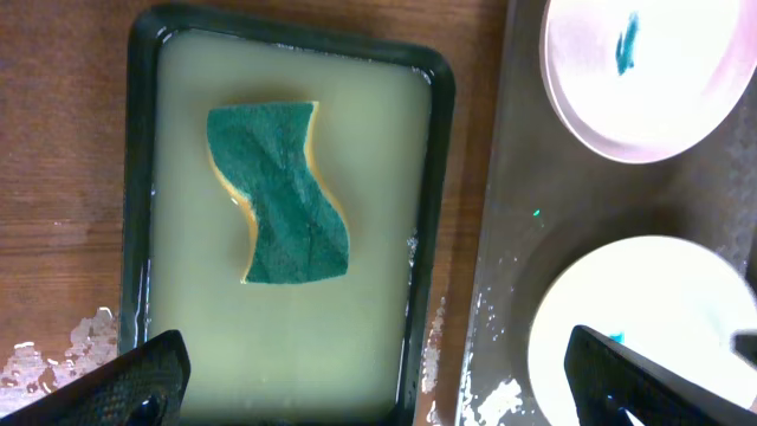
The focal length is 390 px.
Q: how much to move the arm left or right and up or down so it lines up with the sponge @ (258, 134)
A: 77 mm to the left, then 10 mm up.
Q: Test item: indicate whether the white plate @ (651, 289) is located left or right of the gripper.
A: Right.
Q: For this image, determine the depth of the white plate @ (651, 289).
A: 343 mm.
Q: Moving forward 90 mm along where it's aimed, does the hand stay short of the sponge? (Y/N)
A: Y.
